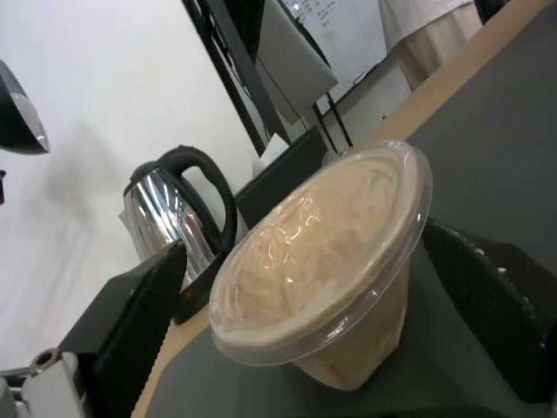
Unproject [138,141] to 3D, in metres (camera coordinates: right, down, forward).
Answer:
(-0.323, -0.122, 0.647)

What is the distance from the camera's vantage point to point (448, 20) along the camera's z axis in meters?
1.11

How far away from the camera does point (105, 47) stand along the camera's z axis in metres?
0.61

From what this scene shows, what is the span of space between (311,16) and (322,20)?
116mm

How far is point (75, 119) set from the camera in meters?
0.61

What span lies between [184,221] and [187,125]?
20.4cm

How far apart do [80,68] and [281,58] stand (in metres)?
1.31

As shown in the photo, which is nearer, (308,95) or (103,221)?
(103,221)

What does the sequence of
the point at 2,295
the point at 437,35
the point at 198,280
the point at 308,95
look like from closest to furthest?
the point at 198,280 → the point at 2,295 → the point at 437,35 → the point at 308,95

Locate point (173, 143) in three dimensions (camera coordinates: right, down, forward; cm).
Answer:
(-24.8, -12.0, 66.3)

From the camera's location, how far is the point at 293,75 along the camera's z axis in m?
1.83

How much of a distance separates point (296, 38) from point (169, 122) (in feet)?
3.90

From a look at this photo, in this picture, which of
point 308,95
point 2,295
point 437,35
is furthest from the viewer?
point 308,95

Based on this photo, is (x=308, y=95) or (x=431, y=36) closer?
(x=431, y=36)

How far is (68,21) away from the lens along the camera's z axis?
23.13 inches

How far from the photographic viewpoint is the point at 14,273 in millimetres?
636

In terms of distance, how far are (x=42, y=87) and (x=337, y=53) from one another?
2.57 metres

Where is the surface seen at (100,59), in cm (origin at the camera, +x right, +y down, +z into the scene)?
(-39.1, -25.0, 61.0)

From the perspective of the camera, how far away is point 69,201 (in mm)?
635

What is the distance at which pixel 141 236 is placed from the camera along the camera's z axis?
0.54m

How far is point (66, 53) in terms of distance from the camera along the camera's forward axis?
59.5 cm

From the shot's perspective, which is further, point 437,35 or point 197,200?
point 437,35

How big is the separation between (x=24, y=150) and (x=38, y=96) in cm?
14.3
